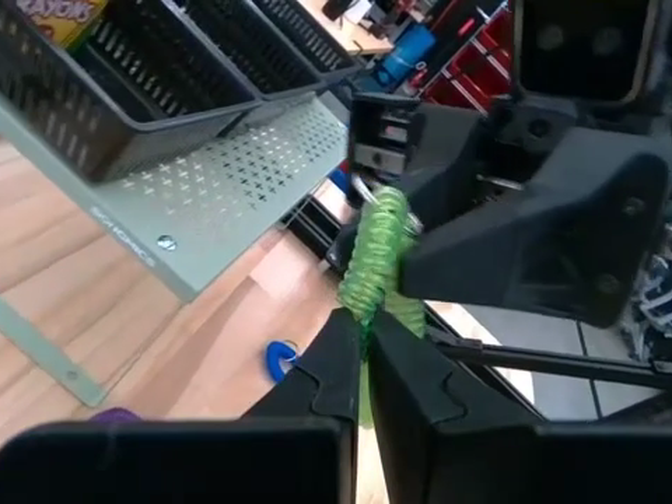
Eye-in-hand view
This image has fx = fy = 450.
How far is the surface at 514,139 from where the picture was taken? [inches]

7

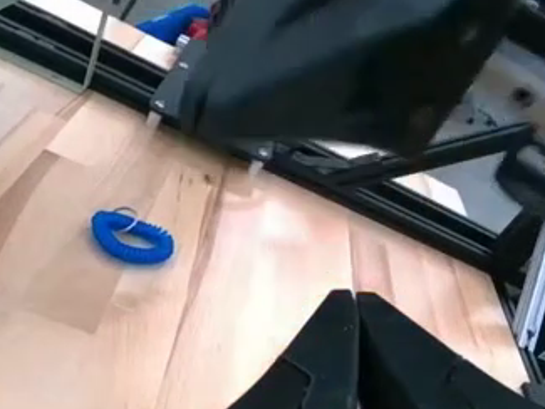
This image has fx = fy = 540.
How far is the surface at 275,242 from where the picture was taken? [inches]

19

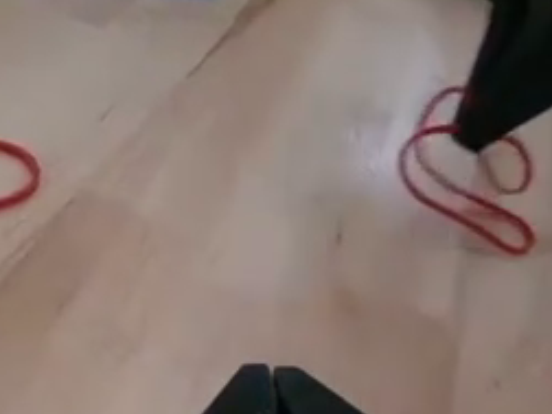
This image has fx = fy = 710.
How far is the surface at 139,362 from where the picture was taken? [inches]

8

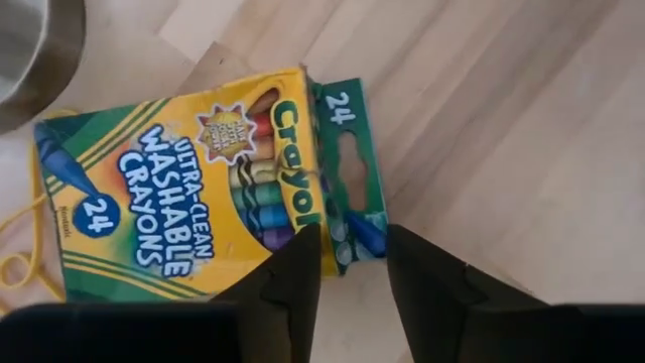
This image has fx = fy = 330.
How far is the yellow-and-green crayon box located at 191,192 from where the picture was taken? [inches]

4

